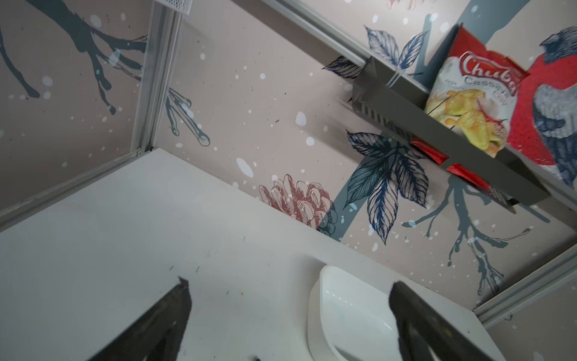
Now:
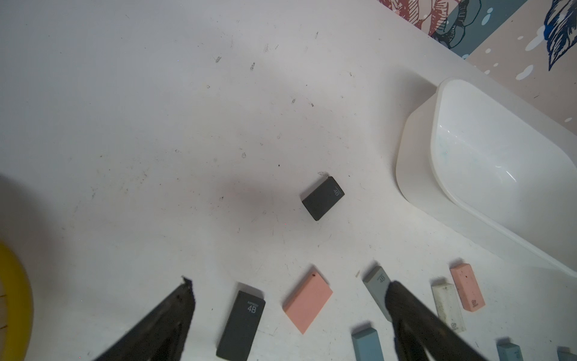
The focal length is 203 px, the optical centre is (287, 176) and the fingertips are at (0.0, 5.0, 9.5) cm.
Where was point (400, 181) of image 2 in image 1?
[311, 349]
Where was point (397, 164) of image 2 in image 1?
[308, 331]
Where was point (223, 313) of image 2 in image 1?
out of view
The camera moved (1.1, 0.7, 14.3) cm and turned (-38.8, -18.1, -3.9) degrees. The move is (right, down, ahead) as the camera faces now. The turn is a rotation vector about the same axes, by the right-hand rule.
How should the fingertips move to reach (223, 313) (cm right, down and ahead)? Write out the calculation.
Same point in image 1: out of view, so can't triangulate
Depth by eye ~ 17.5 cm
Right of the camera ~ -5.5 cm
Down from the camera ~ 11.1 cm
From the fingertips = (right, down, depth) - fingertips = (-5.5, 11.1, 17.5) - (0.0, 5.0, 9.5) = (-5.5, 6.1, 8.0) cm
Between the fingers? no
